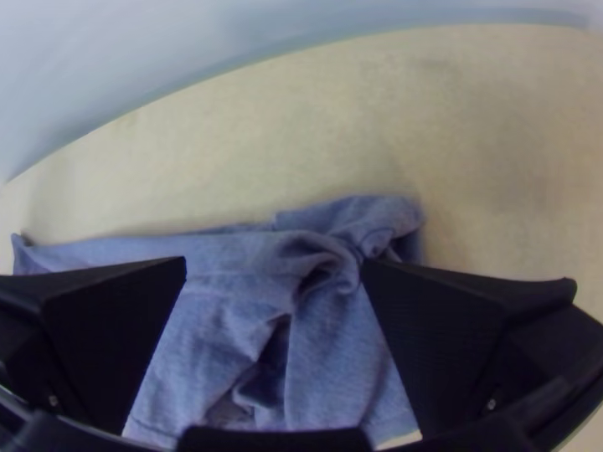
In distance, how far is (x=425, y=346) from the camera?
0.233ft

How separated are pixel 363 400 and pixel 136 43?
0.345 meters

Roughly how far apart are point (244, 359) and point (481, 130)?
0.686 feet

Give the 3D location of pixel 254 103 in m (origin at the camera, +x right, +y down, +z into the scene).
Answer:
(-0.037, -0.096, 0.210)

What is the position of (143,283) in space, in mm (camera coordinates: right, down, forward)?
(-45, 18, 73)

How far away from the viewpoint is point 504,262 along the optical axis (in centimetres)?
14.7

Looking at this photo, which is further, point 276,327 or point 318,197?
point 318,197

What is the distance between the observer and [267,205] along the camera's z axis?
0.196 m

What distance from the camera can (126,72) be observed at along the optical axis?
0.790 feet

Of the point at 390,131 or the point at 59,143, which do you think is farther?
the point at 59,143

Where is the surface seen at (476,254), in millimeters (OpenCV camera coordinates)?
(108, 20, 154)

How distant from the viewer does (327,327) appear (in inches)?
5.86

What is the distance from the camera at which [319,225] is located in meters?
0.163

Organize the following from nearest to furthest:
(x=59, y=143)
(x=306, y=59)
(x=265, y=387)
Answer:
(x=265, y=387) < (x=306, y=59) < (x=59, y=143)

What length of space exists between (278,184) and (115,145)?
8.03 inches

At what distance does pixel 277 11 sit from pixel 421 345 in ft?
0.873

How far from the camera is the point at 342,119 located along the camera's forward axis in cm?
18.8

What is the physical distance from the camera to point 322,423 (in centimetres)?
13.6

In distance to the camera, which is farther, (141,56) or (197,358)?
(141,56)

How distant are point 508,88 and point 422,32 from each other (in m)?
0.082

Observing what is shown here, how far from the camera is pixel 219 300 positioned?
0.166 metres

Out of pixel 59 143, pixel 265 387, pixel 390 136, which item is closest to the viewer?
pixel 265 387

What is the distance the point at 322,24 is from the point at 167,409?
0.357 meters
